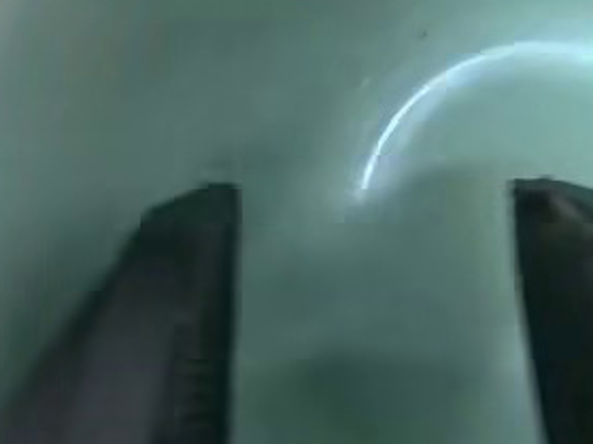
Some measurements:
Estimate the distance from the camera to the surface at x=536, y=194. Answer in inches. 3.5 inches.
How much more remote from the camera is the surface at x=430, y=24 than the surface at x=579, y=224? Answer in inches. 1.2 inches.
how far away is the surface at x=534, y=168 from the camera in this shot
Answer in inches. 4.6 inches.
What's the depth of the surface at x=536, y=162 in this frame? Answer in inches. 4.6 inches.
Could you estimate how far the surface at x=364, y=145 is from the camera? Answer in inches. 4.5 inches.
what is distance of the surface at x=579, y=141 to the camera
Answer in inches. 4.6 inches.
